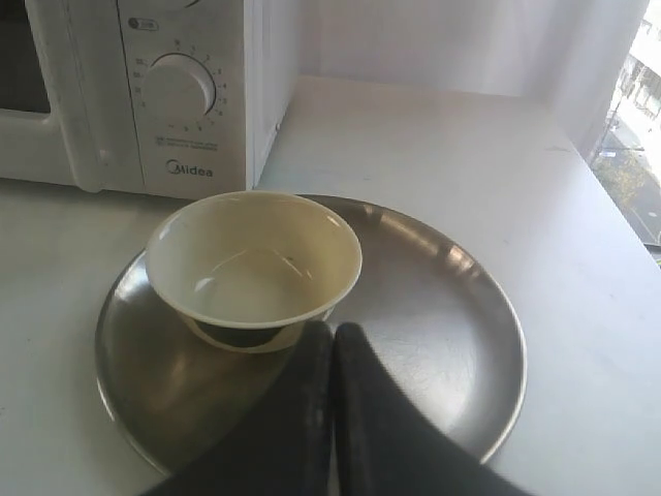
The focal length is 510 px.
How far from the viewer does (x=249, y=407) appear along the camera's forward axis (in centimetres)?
28.6

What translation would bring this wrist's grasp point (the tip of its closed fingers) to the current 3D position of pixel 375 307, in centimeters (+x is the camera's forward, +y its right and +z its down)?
(23.8, 3.3, 2.5)

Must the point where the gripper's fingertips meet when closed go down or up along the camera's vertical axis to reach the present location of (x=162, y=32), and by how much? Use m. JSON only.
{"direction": "up", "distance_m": 0.156}

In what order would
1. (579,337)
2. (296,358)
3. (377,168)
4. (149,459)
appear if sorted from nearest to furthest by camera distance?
(296,358)
(149,459)
(579,337)
(377,168)

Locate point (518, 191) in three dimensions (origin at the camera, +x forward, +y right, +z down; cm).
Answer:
(51.6, 19.2, -3.6)

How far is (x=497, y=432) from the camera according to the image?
0.279 meters

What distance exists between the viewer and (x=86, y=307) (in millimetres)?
345

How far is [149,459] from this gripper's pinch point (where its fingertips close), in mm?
179

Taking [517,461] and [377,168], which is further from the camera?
[377,168]

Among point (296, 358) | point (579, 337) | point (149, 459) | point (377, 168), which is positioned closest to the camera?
point (296, 358)

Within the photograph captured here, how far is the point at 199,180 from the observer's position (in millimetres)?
402

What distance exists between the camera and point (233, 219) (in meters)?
0.360

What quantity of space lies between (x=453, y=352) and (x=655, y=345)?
14.9cm

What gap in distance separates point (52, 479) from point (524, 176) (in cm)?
48.4

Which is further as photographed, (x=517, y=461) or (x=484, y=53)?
(x=484, y=53)

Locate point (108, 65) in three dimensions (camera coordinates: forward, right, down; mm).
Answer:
(345, -148, -108)

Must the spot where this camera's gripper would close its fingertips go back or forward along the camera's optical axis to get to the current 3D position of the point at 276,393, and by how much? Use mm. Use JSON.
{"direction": "back", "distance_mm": 36}

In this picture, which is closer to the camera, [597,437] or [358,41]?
[597,437]

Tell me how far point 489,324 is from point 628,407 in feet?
0.303

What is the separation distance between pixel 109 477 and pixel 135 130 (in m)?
0.234

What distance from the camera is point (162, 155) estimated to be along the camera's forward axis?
1.280 feet

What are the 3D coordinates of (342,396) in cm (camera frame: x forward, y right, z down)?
(8.7, 0.2, 2.9)

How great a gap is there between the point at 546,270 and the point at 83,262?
1.184 ft

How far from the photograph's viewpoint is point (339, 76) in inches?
29.83

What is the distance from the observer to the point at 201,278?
35.0 cm

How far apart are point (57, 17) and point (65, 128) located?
74 millimetres

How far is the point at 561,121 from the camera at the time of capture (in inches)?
29.05
